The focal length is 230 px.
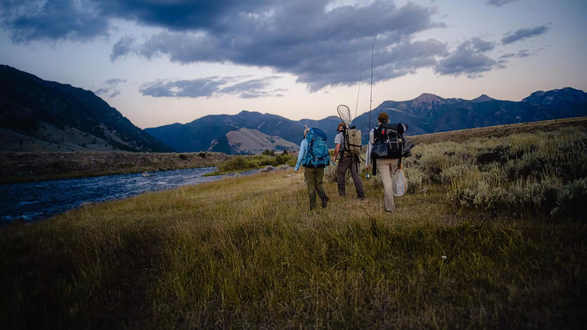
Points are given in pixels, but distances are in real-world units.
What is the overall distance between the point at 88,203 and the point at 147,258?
39.9 ft

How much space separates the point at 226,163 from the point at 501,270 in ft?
119

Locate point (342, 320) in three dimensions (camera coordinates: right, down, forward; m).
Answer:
(0.54, 1.72, 2.50)

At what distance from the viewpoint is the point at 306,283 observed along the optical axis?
10.5 feet

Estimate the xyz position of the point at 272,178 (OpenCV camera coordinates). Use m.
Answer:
(-1.73, 1.09, 18.27)

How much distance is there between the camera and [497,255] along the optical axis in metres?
3.18

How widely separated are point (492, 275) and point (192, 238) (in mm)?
5159

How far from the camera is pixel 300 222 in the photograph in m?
5.40

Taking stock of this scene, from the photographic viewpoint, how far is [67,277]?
383cm

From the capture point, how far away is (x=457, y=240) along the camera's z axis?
3582 millimetres

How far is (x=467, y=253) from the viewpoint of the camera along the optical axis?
3322 mm

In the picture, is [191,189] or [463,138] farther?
[463,138]

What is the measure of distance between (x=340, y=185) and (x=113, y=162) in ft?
141

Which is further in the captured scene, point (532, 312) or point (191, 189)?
point (191, 189)

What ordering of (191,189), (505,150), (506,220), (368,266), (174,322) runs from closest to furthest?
(174,322) < (368,266) < (506,220) < (505,150) < (191,189)

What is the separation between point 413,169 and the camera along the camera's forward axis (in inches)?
365

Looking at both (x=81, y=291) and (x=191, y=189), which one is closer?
(x=81, y=291)

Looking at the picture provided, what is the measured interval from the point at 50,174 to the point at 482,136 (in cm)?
5074

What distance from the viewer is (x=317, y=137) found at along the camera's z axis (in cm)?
698

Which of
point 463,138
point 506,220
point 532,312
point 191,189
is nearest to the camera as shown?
point 532,312

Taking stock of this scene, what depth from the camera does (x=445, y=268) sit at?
305cm

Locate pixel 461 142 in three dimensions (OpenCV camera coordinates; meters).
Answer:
(15.36, -2.06, 20.59)

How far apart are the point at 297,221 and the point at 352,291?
276cm
